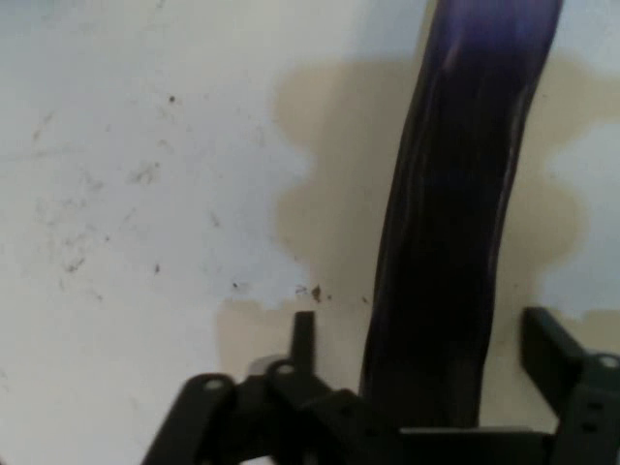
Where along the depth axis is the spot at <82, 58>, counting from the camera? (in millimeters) 196 millimeters
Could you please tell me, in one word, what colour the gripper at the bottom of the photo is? Black
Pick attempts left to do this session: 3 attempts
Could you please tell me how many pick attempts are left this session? 3 attempts
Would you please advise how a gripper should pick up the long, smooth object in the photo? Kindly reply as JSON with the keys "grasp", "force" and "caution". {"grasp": "close the fingers across its narrow side, near the middle of its length", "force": "gentle but firm", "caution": "its glossy surface may be slippery, so lift slowly"}
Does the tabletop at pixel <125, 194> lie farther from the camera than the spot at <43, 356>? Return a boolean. false
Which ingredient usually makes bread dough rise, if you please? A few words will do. Yeast, usually
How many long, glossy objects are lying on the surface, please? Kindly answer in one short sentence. There is one long, glossy object on the surface.
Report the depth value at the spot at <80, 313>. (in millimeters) 233 millimeters
